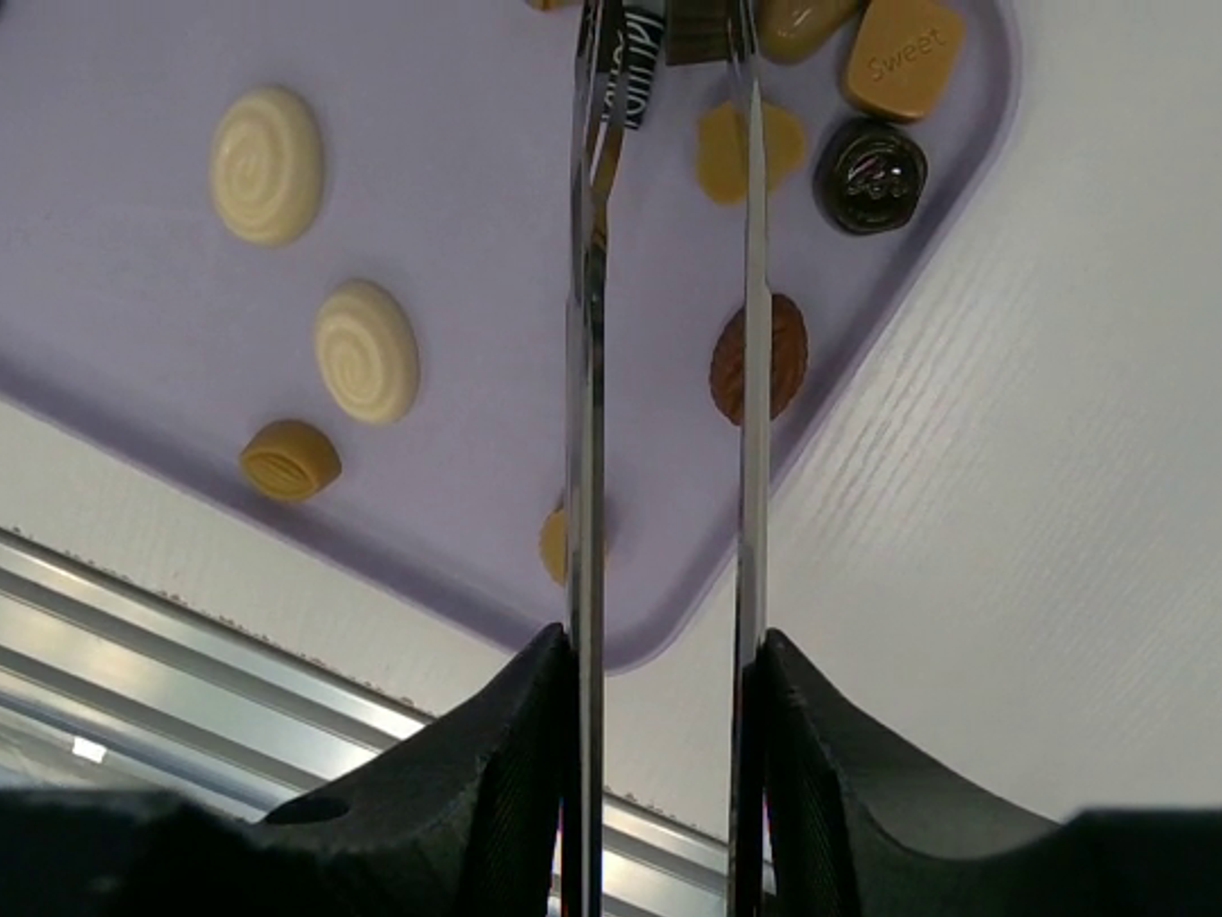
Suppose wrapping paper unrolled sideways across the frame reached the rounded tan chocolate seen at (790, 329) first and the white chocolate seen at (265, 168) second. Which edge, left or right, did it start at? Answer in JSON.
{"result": "right"}

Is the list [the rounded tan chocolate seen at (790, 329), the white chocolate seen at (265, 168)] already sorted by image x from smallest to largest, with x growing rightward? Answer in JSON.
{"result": "no"}

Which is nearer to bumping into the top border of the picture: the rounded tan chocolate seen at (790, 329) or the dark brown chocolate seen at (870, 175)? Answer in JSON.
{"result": "the dark brown chocolate"}

